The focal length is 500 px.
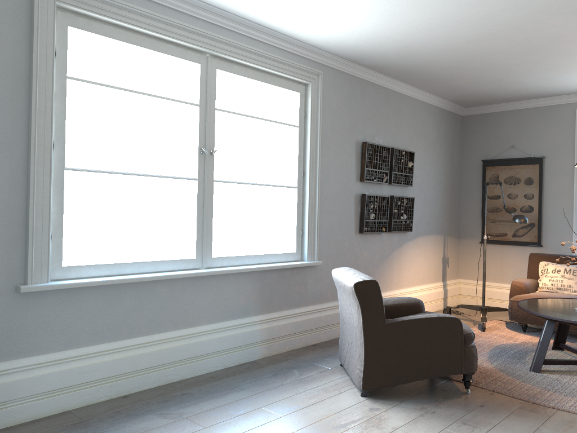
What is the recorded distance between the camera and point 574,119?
20.0ft

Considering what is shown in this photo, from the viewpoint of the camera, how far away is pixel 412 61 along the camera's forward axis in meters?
4.90

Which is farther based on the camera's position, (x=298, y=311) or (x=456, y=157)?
(x=456, y=157)

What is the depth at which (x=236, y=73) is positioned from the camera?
13.2 feet

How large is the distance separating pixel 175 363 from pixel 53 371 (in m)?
0.86

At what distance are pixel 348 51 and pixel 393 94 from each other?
1224 mm

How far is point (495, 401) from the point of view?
3330 mm

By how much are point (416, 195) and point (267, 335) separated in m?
2.88

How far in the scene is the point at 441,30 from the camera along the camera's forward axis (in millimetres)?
4081

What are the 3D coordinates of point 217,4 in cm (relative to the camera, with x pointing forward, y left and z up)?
(368, 52, 153)

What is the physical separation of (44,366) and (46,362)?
0.02m

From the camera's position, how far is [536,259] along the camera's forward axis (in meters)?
5.78

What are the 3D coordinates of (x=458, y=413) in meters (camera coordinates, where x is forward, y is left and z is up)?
(3.11, -1.06, -1.24)

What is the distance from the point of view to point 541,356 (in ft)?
12.9

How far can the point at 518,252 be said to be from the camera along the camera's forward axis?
6.50 metres

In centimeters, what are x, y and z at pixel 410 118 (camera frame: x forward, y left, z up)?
(599, -146, 113)

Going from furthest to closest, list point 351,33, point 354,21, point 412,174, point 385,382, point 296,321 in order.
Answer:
point 412,174 → point 296,321 → point 351,33 → point 354,21 → point 385,382

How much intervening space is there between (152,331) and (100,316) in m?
0.41

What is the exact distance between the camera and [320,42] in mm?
4416

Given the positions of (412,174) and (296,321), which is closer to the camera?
(296,321)

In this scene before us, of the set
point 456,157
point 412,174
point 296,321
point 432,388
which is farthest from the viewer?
point 456,157

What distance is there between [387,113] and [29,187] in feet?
12.9
